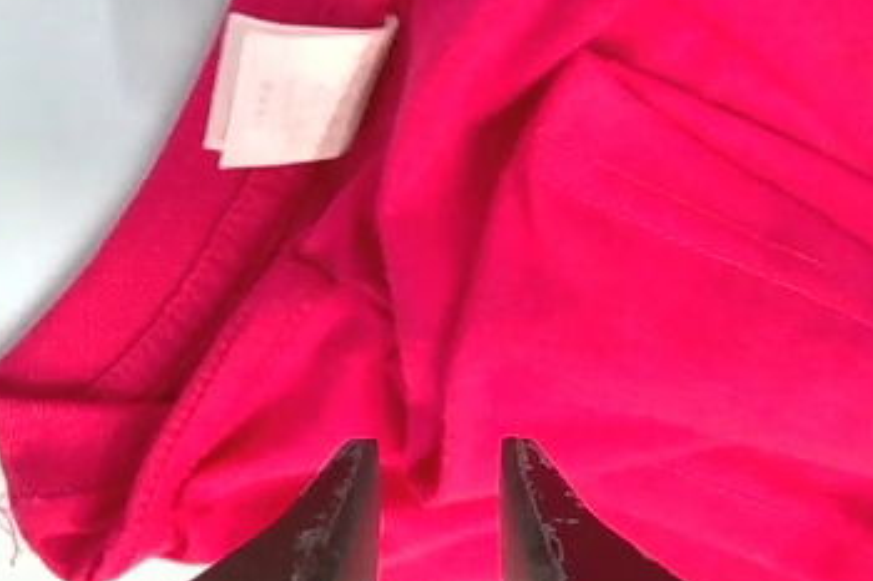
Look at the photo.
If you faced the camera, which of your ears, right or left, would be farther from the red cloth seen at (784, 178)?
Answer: Right.
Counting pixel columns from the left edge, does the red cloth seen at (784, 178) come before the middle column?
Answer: No.
